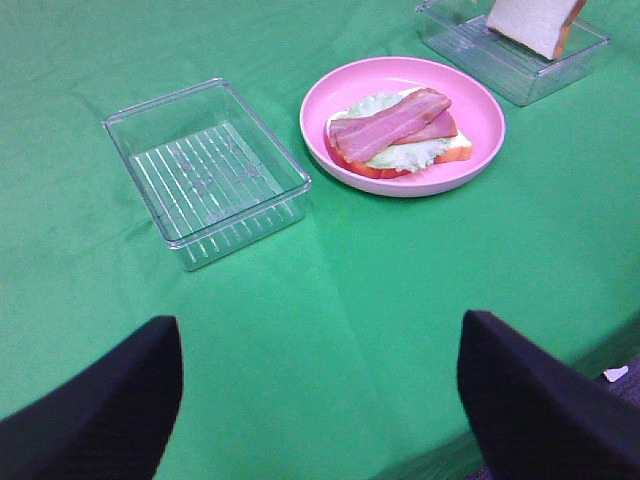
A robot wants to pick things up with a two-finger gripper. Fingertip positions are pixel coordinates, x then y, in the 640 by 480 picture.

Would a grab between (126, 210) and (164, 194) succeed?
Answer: Yes

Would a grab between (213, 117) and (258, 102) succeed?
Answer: No

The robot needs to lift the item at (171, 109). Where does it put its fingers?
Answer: [[128, 204], [158, 192]]

